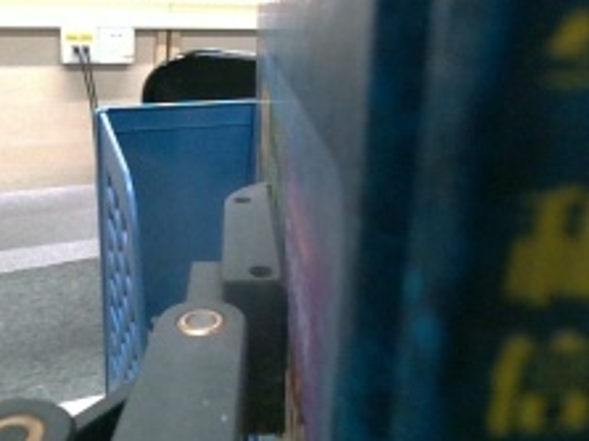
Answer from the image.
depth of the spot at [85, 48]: 129.8 centimeters
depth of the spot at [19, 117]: 132.3 centimeters
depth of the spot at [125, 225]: 22.8 centimeters
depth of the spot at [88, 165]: 147.2 centimeters
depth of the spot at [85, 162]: 146.6 centimeters
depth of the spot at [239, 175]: 30.9 centimeters
